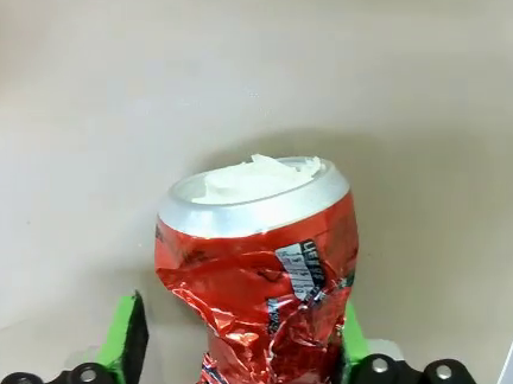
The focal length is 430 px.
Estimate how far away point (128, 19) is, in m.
0.133
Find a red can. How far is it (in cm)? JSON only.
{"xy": [257, 299], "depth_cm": 10.1}
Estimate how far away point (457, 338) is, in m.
0.151
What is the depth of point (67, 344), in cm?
18.0
